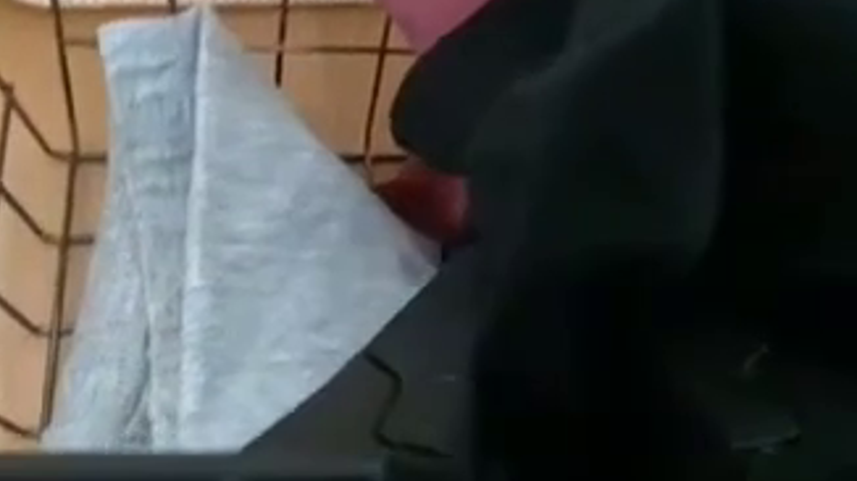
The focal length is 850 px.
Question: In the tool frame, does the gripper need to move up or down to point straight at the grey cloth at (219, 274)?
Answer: down

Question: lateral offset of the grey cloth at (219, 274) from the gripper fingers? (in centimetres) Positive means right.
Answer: -5.6

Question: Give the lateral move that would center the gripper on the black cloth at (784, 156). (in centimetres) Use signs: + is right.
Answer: 2.2

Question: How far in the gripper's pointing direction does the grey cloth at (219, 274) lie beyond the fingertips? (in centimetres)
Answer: 5.8

